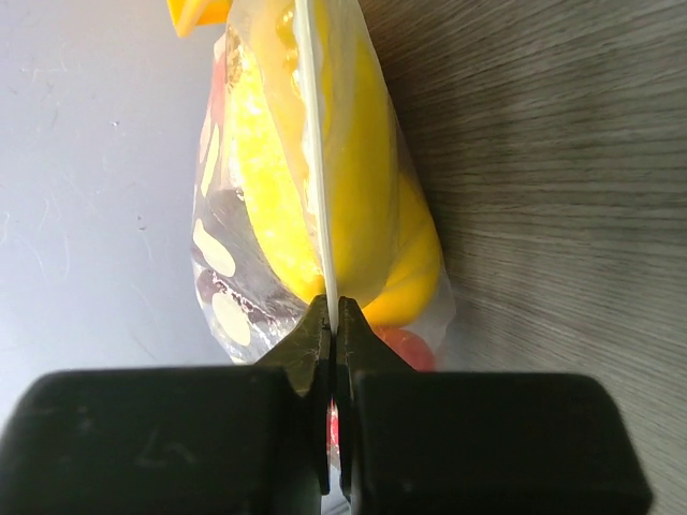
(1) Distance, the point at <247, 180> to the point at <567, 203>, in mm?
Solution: 114 millimetres.
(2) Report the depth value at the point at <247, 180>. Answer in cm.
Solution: 15.5 centimetres.
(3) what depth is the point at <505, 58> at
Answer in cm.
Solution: 15.0 centimetres.
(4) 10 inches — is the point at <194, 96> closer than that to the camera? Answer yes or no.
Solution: No.
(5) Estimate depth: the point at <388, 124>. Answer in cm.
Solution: 15.6 centimetres.
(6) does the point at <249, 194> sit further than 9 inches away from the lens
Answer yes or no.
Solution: No.
